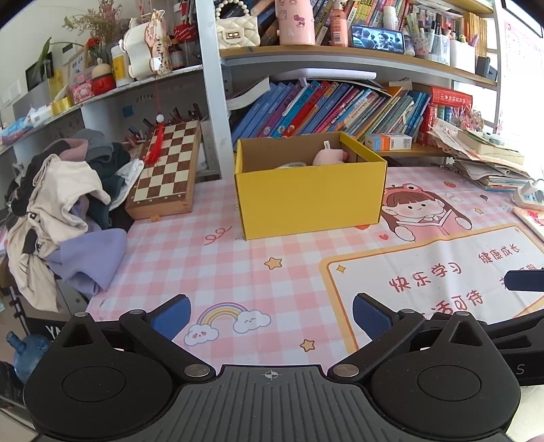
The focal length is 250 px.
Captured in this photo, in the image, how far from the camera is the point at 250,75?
73.1cm

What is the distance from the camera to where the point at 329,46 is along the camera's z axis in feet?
1.75

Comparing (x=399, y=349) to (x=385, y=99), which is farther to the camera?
(x=385, y=99)

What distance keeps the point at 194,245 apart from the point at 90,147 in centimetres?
38.0

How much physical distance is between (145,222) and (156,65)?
1.153 feet

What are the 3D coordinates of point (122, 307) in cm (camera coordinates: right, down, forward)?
(-21.8, 10.6, 31.1)

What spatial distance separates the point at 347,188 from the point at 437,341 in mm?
341

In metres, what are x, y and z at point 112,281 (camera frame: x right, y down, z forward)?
(-0.267, 0.078, 0.358)

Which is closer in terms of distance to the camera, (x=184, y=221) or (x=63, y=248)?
(x=63, y=248)

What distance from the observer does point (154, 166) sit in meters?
0.53

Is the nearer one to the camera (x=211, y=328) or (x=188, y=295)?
(x=211, y=328)

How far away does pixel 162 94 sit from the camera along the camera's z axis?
0.74 meters

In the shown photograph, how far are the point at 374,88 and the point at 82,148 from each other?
784mm

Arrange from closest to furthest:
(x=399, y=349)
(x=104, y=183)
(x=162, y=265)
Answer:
(x=399, y=349) → (x=162, y=265) → (x=104, y=183)

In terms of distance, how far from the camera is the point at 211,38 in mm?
436

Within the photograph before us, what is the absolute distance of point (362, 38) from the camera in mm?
480

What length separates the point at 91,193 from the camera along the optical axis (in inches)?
15.65

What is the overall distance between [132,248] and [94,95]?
507 mm

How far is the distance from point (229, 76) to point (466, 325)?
0.89 m

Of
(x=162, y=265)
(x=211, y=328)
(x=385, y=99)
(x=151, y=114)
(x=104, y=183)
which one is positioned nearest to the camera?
(x=211, y=328)

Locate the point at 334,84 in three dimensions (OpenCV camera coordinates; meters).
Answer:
(0.172, -0.420, 0.603)

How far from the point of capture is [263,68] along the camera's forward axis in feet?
2.35

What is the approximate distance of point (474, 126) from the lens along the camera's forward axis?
0.62 metres
